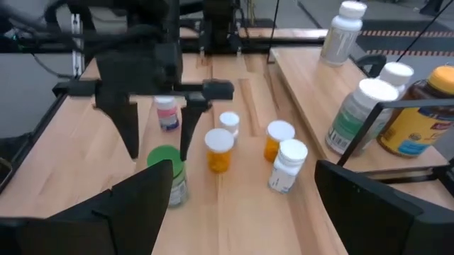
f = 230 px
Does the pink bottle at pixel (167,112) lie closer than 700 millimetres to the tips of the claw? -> yes
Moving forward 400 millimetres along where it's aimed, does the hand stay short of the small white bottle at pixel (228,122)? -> no
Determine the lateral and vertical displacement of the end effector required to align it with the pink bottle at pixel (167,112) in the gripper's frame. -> The gripper should go 117 millimetres to the left and 63 millimetres down.
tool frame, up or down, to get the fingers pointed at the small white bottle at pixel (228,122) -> Move down.
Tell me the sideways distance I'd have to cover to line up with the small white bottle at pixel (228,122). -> 5 millimetres to the left, more or less.
